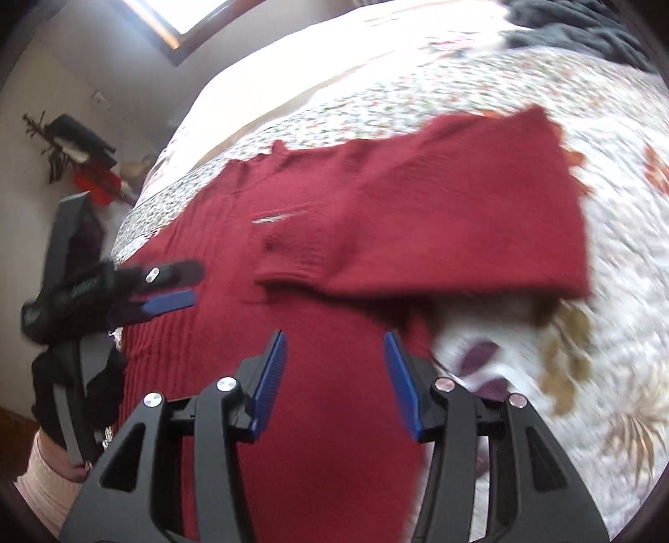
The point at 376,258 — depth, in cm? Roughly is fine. It's 18 centimeters away.
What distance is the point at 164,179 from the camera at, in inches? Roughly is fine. Somewhere near 25 inches.
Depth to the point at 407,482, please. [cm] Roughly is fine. Its depth is about 11 centimeters.
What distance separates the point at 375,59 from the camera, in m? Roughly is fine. About 0.36 meters.
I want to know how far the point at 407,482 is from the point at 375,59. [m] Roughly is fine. Roughly 0.59 meters.
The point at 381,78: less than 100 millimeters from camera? no
